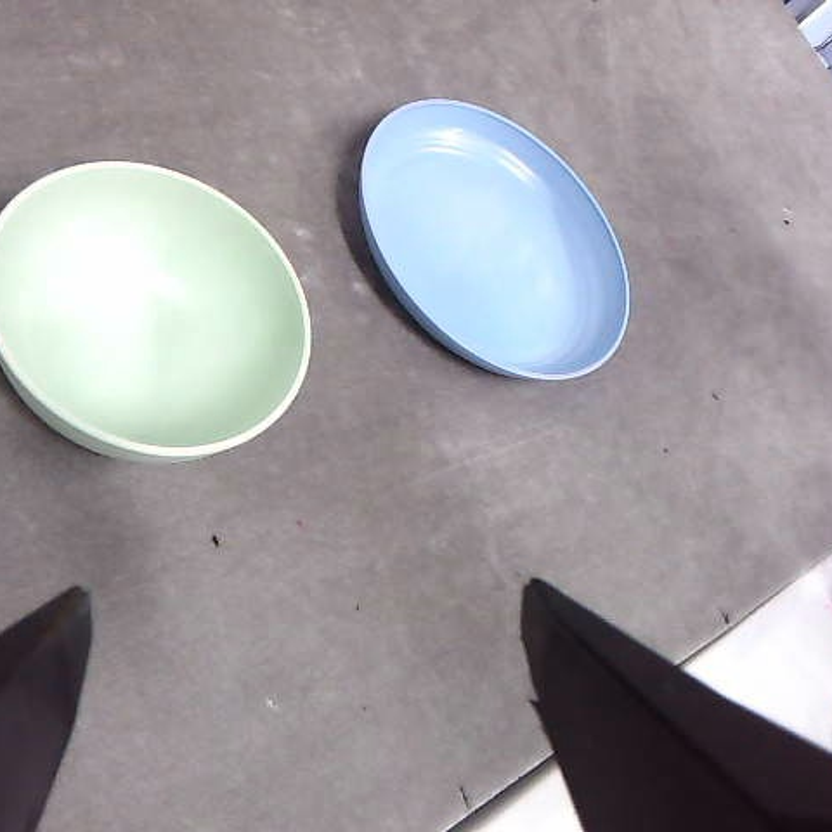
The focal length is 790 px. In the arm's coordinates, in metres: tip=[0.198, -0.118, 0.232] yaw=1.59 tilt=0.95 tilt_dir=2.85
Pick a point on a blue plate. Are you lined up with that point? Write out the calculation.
Blue plate: pixel (494, 247)
Going straight down, the gripper lands at: (90, 766)
Error right in the picture ≈ 0.213 m
Error up in the picture ≈ 0.315 m
Picture right, in the arm's axes = (cos(yaw), sin(yaw)) = (cos(1.59), sin(1.59)) = (-0.019, 1.000)
Picture up, in the arm's axes = (-sin(yaw), cos(yaw)) = (-1.000, -0.019)
Move = error right * picture right + error up * picture up = 0.213 * (-0.019, 1.000) + 0.315 * (-1.000, -0.019) = (-0.319, 0.207) m
Target = tip + move = (0.198, -0.118) + (-0.319, 0.207) = (-0.121, 0.089) m
Distance to move = sqrt((-0.319)^2 + 0.207^2) = 0.380 m
Lined up (within 0.02 m)? 0.380 >= 0.02, so no
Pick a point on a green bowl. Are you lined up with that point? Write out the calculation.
Green bowl: pixel (144, 307)
Going straight down, the gripper lands at: (90, 766)
Error right in the picture ≈ -0.004 m
Error up in the picture ≈ 0.198 m
Picture right, in the arm's axes = (cos(yaw), sin(yaw)) = (cos(1.59), sin(1.59)) = (-0.019, 1.000)
Picture up, in the arm's axes = (-sin(yaw), cos(yaw)) = (-1.000, -0.019)
Move = error right * picture right + error up * picture up = -0.004 * (-0.019, 1.000) + 0.198 * (-1.000, -0.019) = (-0.198, -0.008) m
Target = tip + move = (0.198, -0.118) + (-0.198, -0.008) = (0.000, -0.126) m
Distance to move = sqrt((-0.198)^2 + (-0.008)^2) = 0.198 m
Lined up (within 0.02 m)? 0.198 >= 0.02, so no
